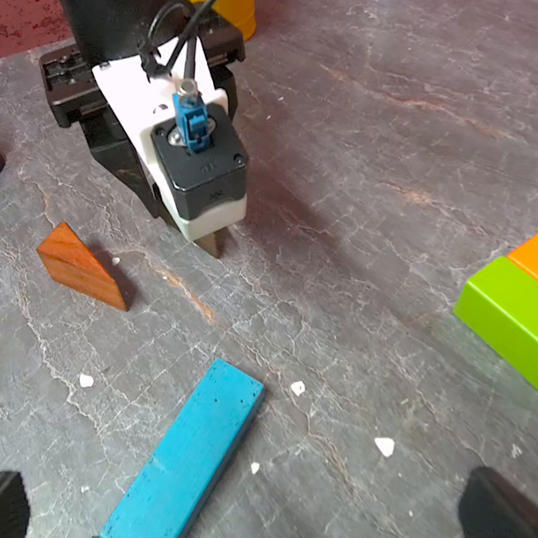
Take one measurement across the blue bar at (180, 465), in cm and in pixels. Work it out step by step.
Actual size: about 3.2 cm
Edges: (155, 448), (214, 488)
Size in the image = sqrt((214 - 155)^2 + (488 - 448)^2) = 71 px
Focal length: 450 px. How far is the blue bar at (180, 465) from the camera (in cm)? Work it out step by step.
Depth = focal length * actual size / size in the image = 450 * 3.2 / 71 = 20.3 cm
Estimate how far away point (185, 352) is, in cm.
25.6
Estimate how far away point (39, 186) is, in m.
0.36
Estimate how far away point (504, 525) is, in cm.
8.1
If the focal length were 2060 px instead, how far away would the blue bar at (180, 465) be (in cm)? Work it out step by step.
Depth = focal length * actual size / size in the image = 2060 * 3.2 / 71 = 92.8 cm
